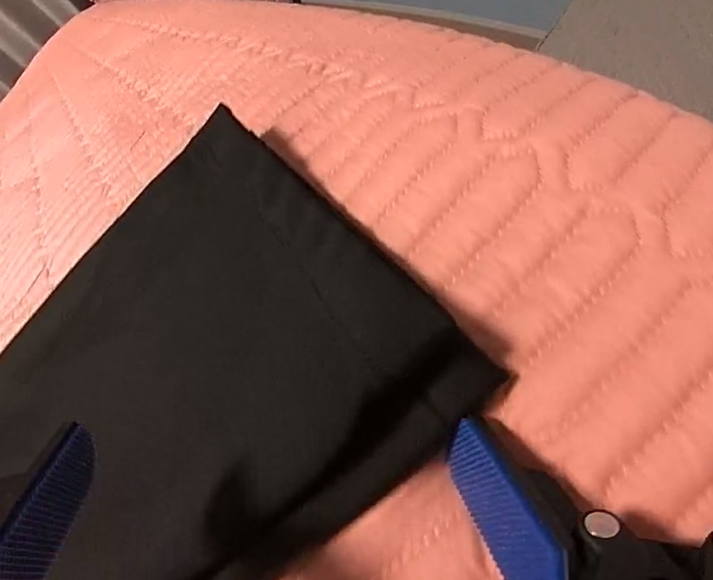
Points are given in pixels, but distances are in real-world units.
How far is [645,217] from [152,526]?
189 mm

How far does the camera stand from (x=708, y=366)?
0.370 ft

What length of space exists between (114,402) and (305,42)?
240 millimetres

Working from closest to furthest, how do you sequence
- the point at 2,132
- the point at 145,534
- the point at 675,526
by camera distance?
the point at 675,526 < the point at 145,534 < the point at 2,132

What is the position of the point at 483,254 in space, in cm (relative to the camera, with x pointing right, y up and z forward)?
(4.2, 1.1, 16.3)

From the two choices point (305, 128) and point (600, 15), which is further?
point (600, 15)

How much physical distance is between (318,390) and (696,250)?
12.3cm

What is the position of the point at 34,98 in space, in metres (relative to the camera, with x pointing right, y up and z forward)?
(-0.539, 0.335, 0.705)

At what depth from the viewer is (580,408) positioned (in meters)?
0.125

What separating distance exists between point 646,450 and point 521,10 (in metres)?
0.940

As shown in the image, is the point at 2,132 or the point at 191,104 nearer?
the point at 191,104

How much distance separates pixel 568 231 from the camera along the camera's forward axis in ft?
0.503

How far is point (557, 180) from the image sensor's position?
16.3 centimetres

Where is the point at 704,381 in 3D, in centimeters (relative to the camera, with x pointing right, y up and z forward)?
(9.3, -2.3, 11.1)

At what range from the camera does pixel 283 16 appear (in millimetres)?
337

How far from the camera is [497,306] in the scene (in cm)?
15.1

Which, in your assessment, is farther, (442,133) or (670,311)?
(442,133)

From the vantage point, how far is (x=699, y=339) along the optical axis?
11.7 centimetres

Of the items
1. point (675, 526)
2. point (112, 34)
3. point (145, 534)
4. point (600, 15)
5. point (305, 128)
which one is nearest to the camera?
point (675, 526)

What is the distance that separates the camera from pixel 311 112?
0.811 ft

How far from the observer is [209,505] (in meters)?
0.146

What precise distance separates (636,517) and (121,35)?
29.07 inches

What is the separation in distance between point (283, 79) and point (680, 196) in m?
0.223
